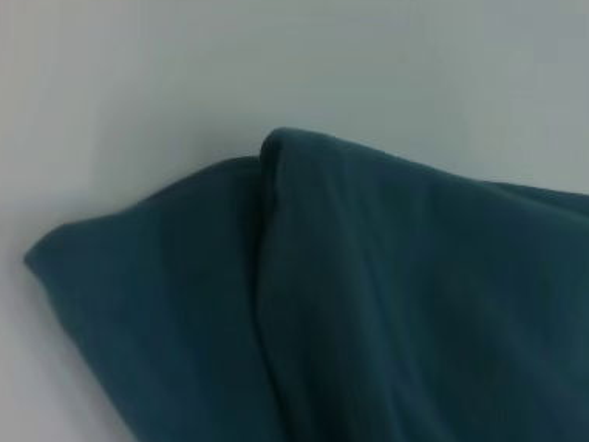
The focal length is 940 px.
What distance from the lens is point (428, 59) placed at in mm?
309

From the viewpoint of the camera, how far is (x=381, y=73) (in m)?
0.294

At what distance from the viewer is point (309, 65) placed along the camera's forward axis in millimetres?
278

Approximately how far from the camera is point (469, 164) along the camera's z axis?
11.62 inches

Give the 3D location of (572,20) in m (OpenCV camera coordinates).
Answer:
(0.106, -0.076, 0.366)

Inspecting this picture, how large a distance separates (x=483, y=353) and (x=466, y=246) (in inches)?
1.25

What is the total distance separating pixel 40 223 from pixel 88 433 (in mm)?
48

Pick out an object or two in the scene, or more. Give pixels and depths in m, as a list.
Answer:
- shirt (441, 377): 0.246 m

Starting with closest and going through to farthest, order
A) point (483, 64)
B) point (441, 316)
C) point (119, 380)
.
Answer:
point (119, 380) → point (441, 316) → point (483, 64)

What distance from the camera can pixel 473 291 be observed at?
26.4 centimetres

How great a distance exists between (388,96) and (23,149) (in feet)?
0.393

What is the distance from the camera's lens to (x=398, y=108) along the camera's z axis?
290 millimetres

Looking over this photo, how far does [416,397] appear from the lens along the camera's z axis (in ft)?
0.772

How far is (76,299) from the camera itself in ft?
0.660

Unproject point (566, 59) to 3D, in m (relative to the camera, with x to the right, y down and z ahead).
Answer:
(0.100, -0.059, 0.352)

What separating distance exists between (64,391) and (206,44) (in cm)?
11.1

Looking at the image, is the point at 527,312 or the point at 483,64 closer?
the point at 527,312

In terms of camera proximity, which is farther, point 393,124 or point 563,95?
point 563,95
